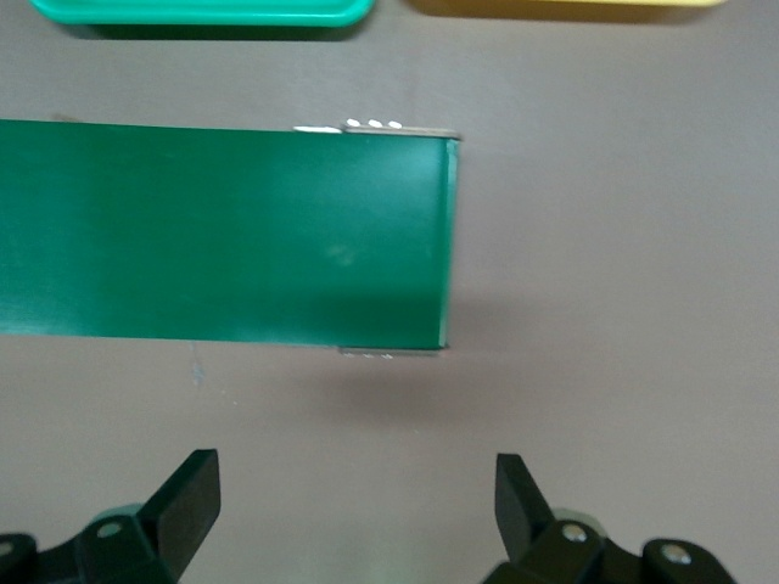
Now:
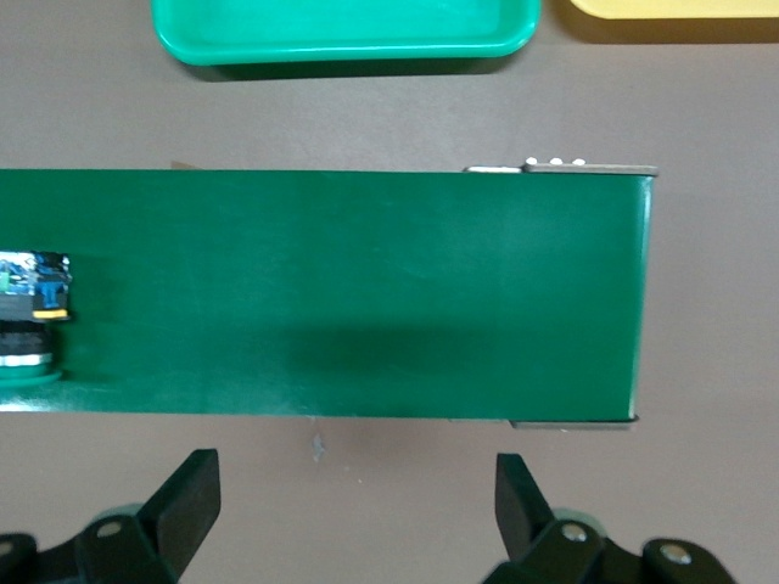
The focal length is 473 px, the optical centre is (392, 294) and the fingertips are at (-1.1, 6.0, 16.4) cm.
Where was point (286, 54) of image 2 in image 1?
[147, 16]
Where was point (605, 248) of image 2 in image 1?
[414, 200]
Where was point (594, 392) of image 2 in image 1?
[408, 324]
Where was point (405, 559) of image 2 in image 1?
[278, 472]
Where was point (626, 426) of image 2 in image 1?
[436, 353]
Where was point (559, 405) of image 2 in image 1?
[378, 334]
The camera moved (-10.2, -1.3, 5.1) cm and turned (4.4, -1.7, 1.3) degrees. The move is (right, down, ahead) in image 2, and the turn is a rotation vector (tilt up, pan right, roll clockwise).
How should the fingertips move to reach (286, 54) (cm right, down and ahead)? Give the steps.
Match in image 1: (147, 16)
Lens distortion: small
Without the rotation = (147, 16) rotated by (-4.4, 1.7, -1.3) degrees = (168, 71)
Shift in x = 168 - 286 = -118 px
Pixels from centre = 168 - 392 = -224 px
Depth = (focal length * move right - pixels from centre * move ahead) / shift = (473 * (-10.2) - (-224) * 5.1) / (-118) = (-4824.6 - (-1142.4)) / (-118) = -3682.2 / (-118) = 31.2 cm
Right of the camera ~ -7.1 cm
Down from the camera ~ -16.0 cm
From the fingertips = (right, down, depth) - fingertips = (-7.1, -16.0, 31.2) - (-1.1, 6.0, 16.4) = (-6.0, -22.0, 14.8) cm
Between the fingers? no
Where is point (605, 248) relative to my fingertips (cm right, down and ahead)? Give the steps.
Match in image 1: (414, 200)
Lens distortion: small
Without the rotation = (414, 200) rotated by (-4.4, 1.7, -1.3) degrees = (426, 237)
Shift in x = 426 - 605 = -179 px
Pixels from centre = 426 - 392 = 34 px
Depth = (focal length * move right - pixels from centre * move ahead) / shift = (473 * (-10.2) - 34 * 5.1) / (-179) = (-4824.6 - 173.4) / (-179) = -4998 / (-179) = 27.9 cm
Right of the camera = (x - centre x) * depth / focal length = (605 - 392) * 27.9 / 473 = 12.6 cm
Down from the camera = (y - centre y) * depth / focal length = (248 - 294) * 27.9 / 473 = -2.7 cm
From the fingertips = (right, down, depth) - fingertips = (12.6, -2.7, 27.9) - (-1.1, 6.0, 16.4) = (13.7, -8.7, 11.5) cm
Between the fingers? no
